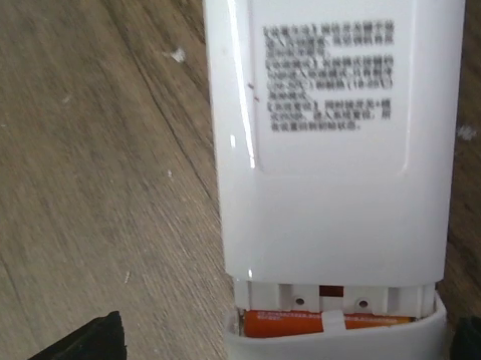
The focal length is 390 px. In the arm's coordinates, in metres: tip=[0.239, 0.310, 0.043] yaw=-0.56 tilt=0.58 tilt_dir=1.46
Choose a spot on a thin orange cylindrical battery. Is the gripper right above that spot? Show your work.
Thin orange cylindrical battery: pixel (259, 323)
Spot straight below the gripper: (302, 341)
Offset right in the picture ≈ -0.010 m
Offset up in the picture ≈ 0.004 m
Picture right, in the arm's axes = (cos(yaw), sin(yaw)) = (cos(-0.56), sin(-0.56)) = (0.847, -0.531)
Picture up, in the arm's axes = (-sin(yaw), cos(yaw)) = (0.531, 0.847)
Move = offset right × picture right + offset up × picture up = -0.010 × (0.847, -0.531) + 0.004 × (0.531, 0.847) = (-0.006, 0.009) m
Goal = tip + move = (0.239, 0.310) + (-0.006, 0.009) = (0.233, 0.319) m
Length of the move = √((-0.006)² + 0.009²) = 0.011 m
Lined up (within 0.02 m)? 0.011 < 0.02, so yes
